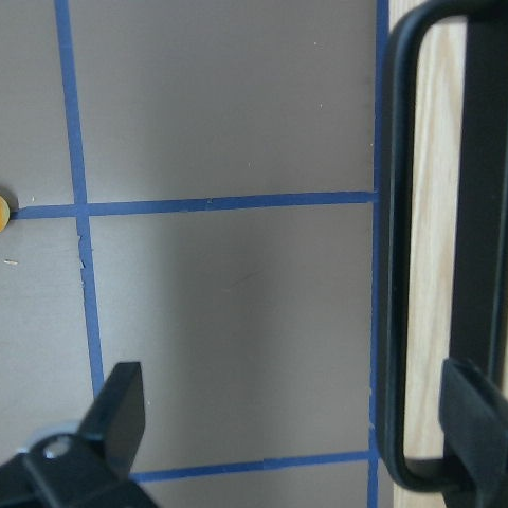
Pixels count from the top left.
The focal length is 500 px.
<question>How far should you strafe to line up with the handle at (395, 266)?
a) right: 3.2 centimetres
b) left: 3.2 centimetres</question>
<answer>a</answer>
